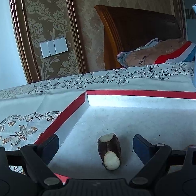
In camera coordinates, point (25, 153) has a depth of 3.2 in.
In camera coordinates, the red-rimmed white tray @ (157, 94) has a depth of 10.4 in.
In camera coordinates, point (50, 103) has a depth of 14.4 in.
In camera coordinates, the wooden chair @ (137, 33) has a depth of 49.9 in.
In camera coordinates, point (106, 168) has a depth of 6.4 in.
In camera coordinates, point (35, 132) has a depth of 10.5 in.
